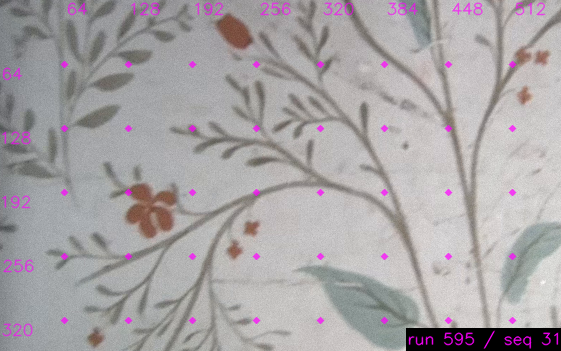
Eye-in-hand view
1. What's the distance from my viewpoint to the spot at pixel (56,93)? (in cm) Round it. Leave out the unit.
14
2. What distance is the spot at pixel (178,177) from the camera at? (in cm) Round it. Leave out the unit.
13
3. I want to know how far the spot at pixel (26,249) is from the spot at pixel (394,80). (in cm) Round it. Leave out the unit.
10
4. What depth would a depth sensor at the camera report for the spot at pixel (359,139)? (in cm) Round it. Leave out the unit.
13
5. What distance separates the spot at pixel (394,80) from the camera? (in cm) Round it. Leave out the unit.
13
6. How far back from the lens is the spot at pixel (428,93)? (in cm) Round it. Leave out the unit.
13
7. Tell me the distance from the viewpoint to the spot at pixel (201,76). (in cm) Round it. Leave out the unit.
13
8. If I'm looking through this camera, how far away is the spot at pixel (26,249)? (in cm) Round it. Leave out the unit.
13
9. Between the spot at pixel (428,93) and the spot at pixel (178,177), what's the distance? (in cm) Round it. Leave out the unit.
7
